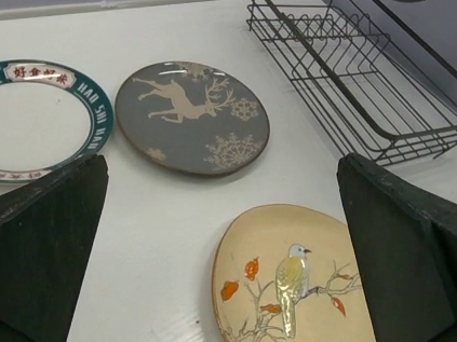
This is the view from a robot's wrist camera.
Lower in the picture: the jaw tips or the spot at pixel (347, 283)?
the spot at pixel (347, 283)
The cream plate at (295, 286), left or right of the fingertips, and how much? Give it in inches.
2.7 right
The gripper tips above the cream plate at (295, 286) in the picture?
yes
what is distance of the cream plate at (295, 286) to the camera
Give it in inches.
17.9
